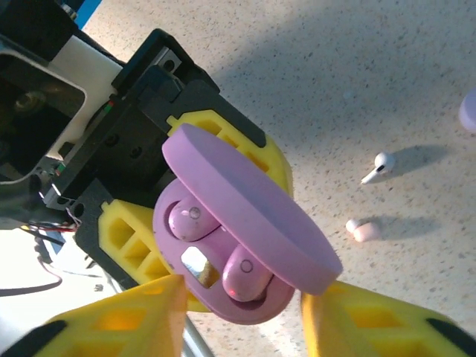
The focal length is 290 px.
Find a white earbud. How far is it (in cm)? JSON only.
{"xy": [384, 160], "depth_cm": 24.9}
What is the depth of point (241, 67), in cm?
34.7
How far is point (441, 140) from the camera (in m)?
0.24
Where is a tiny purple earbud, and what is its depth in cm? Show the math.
Position in the image: (190, 221)
Edges: (174, 206), (204, 236)
Span in the image = √((204 − 174)² + (236 − 206)²) = 42 px
Physical span ≈ 1.4 cm
Depth = focal length × physical span ÷ span in the image = 290 × 1.4 ÷ 42 = 9.7 cm
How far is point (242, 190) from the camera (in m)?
0.07
